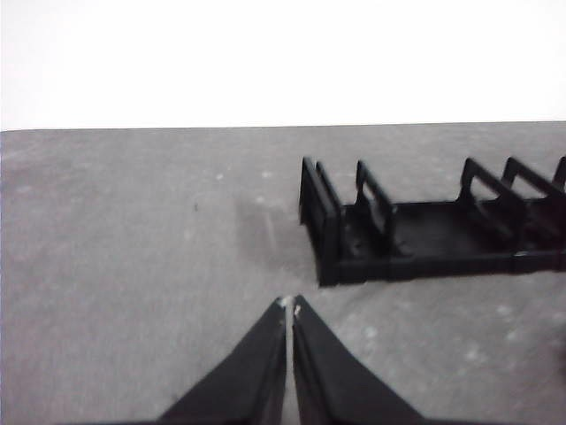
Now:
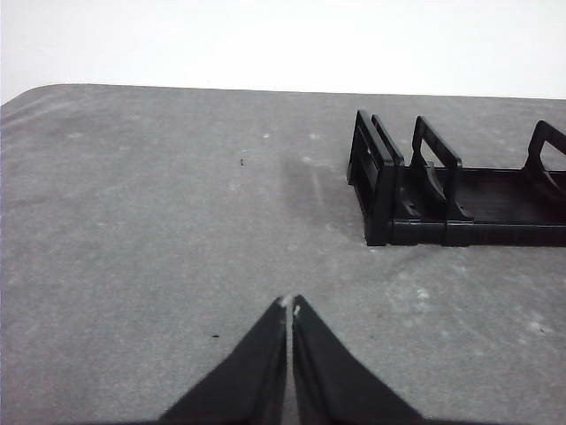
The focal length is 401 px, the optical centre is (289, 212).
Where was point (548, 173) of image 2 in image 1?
[480, 203]
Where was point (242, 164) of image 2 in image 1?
[197, 209]
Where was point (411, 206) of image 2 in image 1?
[356, 246]
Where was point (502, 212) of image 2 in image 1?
[441, 243]
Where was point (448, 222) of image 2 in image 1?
[391, 260]
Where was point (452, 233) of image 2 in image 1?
[395, 268]
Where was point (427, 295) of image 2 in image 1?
[375, 334]
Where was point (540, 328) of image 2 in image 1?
[477, 358]
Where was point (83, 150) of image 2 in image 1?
[32, 205]
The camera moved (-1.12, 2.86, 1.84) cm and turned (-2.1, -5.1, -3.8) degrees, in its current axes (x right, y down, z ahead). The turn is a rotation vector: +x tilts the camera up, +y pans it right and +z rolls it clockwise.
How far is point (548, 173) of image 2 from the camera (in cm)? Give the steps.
Same point in image 1: (480, 203)
Lens distortion: small
Corrected for the turn = (480, 203) rotated by (2.1, 5.1, 3.8) degrees = (527, 202)
Shift in y = 202 − 173 = 29 px
Pixels from centre = 202 − 212 = -10 px
Depth = (focal length × move down − pixels from centre × move ahead) ÷ shift = (401 × 2.86 − (-10) × 1.84) ÷ 29 = (1146.86 − (-18.4)) ÷ 29 = 1165.26 ÷ 29 = 40.2 cm
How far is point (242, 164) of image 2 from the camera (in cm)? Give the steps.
Same point in image 1: (197, 209)
Lens distortion: small
Corrected for the turn = (197, 209) rotated by (2.1, 5.1, 3.8) degrees = (235, 190)
Shift in y = 190 − 164 = 26 px
Pixels from centre = 190 − 212 = -22 px
Depth = (focal length × move down − pixels from centre × move ahead) ÷ shift = (401 × 2.86 − (-22) × 1.84) ÷ 26 = (1146.86 − (-40.48)) ÷ 26 = 1187.34 ÷ 26 = 45.7 cm
